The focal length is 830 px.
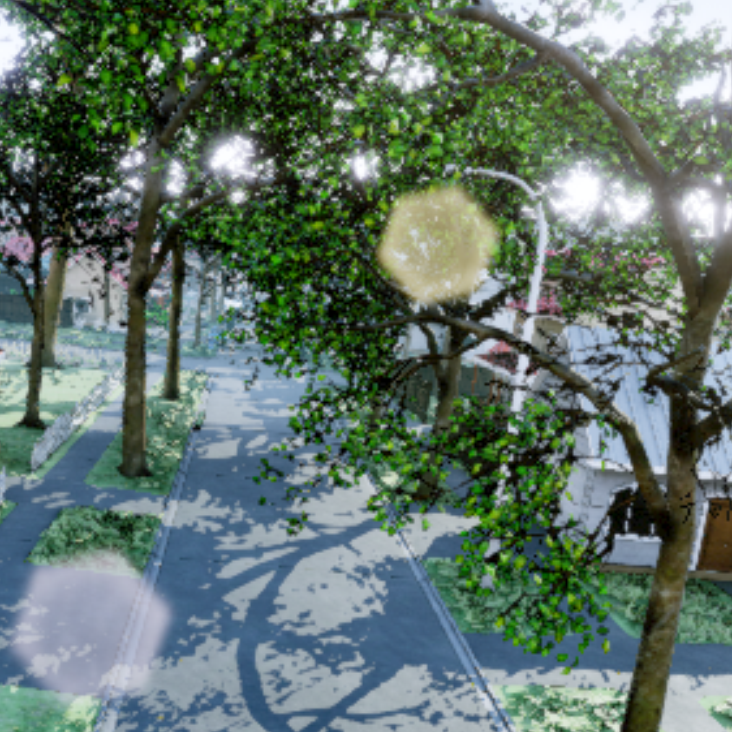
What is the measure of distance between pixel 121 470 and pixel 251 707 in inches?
581

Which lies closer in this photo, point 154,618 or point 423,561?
point 154,618

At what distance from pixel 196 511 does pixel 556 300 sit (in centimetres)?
2332

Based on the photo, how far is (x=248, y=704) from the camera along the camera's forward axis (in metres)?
14.1

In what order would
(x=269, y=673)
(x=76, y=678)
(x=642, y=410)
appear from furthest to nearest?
(x=642, y=410) > (x=269, y=673) > (x=76, y=678)

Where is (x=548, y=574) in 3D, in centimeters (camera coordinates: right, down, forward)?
(201, 238, 953)

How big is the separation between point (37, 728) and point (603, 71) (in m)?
14.2

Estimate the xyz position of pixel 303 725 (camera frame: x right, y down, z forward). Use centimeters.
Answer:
(-111, 611, 1372)

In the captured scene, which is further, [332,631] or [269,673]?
[332,631]

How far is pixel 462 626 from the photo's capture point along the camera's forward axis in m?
18.9

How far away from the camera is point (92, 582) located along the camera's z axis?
59.4 ft

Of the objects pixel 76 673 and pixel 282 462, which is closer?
pixel 76 673

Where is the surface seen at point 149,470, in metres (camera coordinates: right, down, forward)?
(-7.60, 3.68, 28.16)

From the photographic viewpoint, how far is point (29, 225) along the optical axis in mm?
30524

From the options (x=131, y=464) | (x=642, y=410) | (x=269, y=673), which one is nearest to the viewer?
(x=269, y=673)

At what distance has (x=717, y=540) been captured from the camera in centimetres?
2385

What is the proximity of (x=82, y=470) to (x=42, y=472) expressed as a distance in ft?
4.35

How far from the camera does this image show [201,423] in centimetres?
3747

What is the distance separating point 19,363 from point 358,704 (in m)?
38.0

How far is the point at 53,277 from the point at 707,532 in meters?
36.1

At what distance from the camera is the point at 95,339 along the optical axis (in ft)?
205

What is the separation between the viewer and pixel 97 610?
1677cm

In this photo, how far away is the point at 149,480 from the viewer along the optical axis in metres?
26.8
